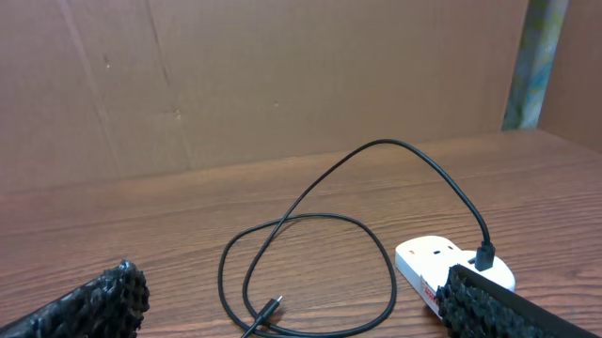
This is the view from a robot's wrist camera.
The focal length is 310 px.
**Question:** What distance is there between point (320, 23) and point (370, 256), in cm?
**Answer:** 41.0 centimetres

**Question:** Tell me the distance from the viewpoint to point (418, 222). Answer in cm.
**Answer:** It's 40.2 centimetres away.

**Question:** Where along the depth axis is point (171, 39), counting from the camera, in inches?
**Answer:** Estimated at 21.2 inches.

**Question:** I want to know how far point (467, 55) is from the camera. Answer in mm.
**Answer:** Roughly 581 millimetres from the viewpoint.

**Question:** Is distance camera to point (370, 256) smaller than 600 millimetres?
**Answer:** yep

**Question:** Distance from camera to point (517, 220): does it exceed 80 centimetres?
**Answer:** nope

